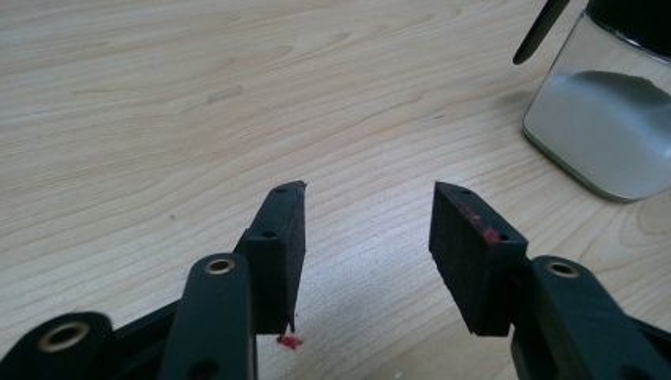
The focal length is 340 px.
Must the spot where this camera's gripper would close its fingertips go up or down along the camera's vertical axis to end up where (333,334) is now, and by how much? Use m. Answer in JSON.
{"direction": "down", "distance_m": 0.045}

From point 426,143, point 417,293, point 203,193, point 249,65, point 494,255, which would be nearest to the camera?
point 494,255

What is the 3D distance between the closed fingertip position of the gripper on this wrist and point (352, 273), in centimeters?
3.6

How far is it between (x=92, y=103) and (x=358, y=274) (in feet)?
0.606

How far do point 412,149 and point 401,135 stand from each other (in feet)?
0.041

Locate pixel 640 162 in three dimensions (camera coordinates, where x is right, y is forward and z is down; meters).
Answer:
(0.144, 0.160, -0.013)

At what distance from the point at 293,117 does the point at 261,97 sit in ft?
0.093

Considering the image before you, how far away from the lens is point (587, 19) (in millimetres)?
164

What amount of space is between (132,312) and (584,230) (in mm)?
191

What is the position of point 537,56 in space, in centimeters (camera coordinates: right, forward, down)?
(15.5, 26.0, -10.2)

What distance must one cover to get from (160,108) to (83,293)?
0.113 metres

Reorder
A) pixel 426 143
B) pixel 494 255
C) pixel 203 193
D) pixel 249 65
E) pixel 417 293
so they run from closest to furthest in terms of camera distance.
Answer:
pixel 494 255 < pixel 417 293 < pixel 203 193 < pixel 426 143 < pixel 249 65

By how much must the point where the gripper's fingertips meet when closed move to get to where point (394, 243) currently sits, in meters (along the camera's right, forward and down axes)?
(0.015, 0.034, 0.016)

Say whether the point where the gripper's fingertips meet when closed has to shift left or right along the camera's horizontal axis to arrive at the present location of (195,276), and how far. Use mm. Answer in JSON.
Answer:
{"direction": "left", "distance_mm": 37}

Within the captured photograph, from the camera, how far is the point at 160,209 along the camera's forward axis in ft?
0.502

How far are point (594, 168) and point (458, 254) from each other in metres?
0.135

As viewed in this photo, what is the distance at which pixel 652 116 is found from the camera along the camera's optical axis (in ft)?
0.501

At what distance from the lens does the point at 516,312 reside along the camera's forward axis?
0.071 meters

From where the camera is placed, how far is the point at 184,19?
0.273 metres

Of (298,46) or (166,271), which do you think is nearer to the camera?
(166,271)

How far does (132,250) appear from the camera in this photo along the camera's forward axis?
139 millimetres

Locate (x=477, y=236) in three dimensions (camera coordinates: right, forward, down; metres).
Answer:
(0.031, 0.075, 0.010)

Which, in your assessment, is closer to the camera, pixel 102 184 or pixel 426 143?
pixel 102 184

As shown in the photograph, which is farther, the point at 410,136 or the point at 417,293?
the point at 410,136

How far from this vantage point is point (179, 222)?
5.86 inches

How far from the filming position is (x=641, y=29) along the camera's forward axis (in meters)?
0.144

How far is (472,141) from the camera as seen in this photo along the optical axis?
192 millimetres
